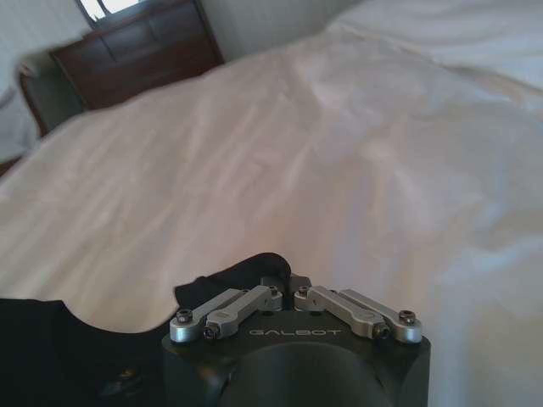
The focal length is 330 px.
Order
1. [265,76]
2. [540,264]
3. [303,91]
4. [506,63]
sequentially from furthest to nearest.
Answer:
1. [265,76]
2. [303,91]
3. [506,63]
4. [540,264]

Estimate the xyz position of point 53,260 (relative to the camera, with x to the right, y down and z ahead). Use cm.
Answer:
(-30.2, 7.7, 46.8)

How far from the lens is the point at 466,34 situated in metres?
0.562

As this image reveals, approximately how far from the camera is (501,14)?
1.669ft

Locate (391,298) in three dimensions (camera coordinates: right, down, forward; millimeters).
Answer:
(102, 76, 270)

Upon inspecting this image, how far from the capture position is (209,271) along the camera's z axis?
0.351m

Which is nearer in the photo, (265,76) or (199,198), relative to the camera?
(199,198)

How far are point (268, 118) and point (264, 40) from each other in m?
2.610

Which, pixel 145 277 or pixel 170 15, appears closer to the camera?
pixel 145 277

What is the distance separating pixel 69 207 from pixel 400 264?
0.566m

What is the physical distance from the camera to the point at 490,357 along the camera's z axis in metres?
0.217

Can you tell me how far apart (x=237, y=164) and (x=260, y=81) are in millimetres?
412

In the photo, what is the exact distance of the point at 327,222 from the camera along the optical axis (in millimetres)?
358

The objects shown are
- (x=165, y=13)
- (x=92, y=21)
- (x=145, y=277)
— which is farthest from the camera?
(x=92, y=21)

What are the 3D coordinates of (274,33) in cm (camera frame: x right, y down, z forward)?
(6.7, -151.1, 288.5)

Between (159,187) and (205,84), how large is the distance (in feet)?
1.974

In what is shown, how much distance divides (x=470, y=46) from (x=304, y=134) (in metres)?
0.316

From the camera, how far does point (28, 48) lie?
269.9 centimetres

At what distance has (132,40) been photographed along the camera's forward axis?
7.753ft

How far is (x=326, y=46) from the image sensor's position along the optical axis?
3.060 feet

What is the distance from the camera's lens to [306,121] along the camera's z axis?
568mm

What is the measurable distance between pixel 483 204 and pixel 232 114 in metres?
0.536

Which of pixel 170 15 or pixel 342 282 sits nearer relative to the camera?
pixel 342 282
